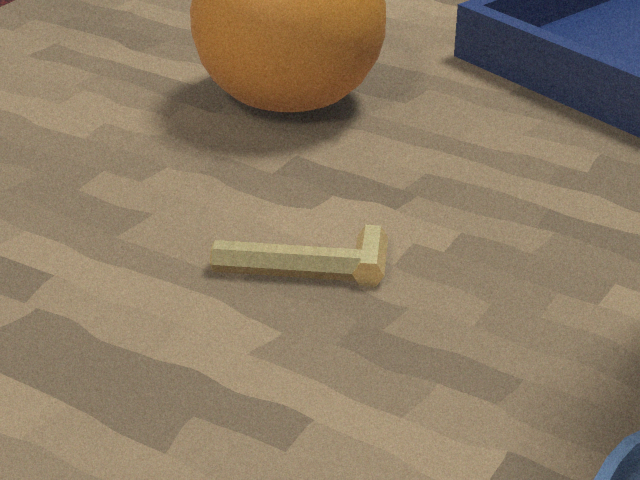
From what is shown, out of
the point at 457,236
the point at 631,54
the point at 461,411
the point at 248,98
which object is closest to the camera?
the point at 461,411

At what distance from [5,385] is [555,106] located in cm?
22.2

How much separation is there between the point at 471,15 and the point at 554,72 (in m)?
0.04

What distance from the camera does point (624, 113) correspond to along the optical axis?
1.341 ft

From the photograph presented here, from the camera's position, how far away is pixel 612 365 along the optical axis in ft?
1.00

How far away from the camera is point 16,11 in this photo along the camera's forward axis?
49.5 cm

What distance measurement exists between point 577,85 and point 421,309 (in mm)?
136

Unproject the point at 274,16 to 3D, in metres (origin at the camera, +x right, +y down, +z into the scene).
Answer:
(-0.014, -0.070, 0.380)

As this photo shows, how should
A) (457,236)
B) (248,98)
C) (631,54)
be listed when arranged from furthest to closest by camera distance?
(631,54) > (248,98) > (457,236)

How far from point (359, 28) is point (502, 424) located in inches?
6.15

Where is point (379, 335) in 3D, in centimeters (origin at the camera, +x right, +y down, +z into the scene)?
(1.5, 2.5, 31.4)

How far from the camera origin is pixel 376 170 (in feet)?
1.27

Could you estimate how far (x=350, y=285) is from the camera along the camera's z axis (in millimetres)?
332

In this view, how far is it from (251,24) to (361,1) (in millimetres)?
37

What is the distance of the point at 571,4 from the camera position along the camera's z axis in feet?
1.60

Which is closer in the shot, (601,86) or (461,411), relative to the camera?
(461,411)

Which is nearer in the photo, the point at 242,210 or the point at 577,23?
the point at 242,210

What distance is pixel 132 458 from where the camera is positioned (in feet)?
0.90

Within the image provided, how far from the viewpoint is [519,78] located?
1.444 ft

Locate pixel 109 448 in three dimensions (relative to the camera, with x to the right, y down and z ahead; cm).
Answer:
(-4.8, 4.7, 27.7)

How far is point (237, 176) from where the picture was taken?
383 millimetres

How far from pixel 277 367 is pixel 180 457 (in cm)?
3.9

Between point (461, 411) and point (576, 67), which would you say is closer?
point (461, 411)
